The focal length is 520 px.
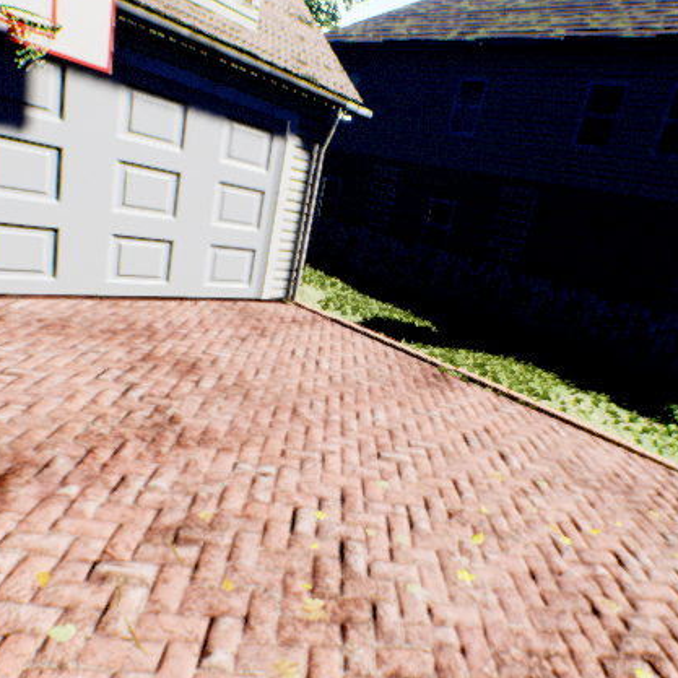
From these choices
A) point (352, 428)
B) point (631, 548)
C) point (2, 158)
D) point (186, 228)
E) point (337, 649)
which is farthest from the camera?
point (186, 228)

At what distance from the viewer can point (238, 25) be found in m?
7.54

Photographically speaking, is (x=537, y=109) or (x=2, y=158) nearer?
(x=2, y=158)

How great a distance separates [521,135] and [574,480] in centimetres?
1221

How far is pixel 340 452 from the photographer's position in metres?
4.51

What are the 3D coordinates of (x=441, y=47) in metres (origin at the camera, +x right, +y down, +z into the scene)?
(3.09, -8.61, 15.82)

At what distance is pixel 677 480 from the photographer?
18.1 ft

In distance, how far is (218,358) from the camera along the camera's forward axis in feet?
20.0

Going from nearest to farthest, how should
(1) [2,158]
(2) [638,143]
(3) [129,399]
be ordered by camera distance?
(3) [129,399] < (1) [2,158] < (2) [638,143]

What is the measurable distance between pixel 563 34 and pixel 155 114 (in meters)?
11.6

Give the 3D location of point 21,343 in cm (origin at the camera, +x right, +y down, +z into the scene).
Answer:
(-310, 7, 532)

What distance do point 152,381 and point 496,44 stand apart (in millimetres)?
14072

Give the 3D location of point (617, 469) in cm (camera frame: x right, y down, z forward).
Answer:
(305, 143, 545)

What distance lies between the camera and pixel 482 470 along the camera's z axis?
187 inches

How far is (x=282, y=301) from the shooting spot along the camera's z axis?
964 centimetres

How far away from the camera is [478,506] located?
4.10 m

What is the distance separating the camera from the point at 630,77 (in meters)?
12.6

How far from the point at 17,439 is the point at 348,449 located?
250cm

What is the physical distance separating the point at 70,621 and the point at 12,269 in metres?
5.22

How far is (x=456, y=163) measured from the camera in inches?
630

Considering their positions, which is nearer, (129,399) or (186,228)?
(129,399)

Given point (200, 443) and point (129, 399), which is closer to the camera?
point (200, 443)

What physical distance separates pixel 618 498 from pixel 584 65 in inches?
495
